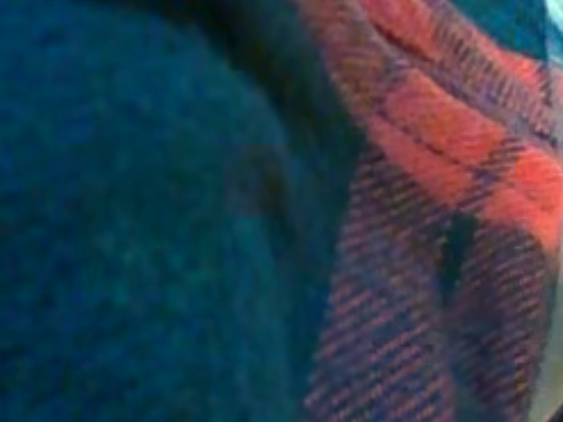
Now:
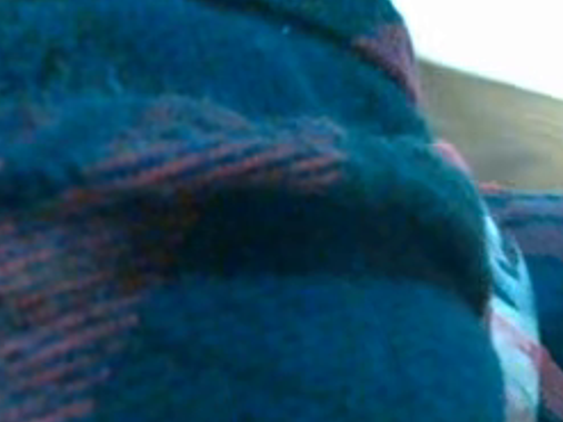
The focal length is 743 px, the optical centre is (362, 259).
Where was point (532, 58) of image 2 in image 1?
out of view
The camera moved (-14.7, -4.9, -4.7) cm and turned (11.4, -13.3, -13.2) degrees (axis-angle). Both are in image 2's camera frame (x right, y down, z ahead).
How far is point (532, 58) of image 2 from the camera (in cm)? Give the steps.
Same point in image 1: out of view, so can't triangulate
Depth by eye ≈ 54.1 cm
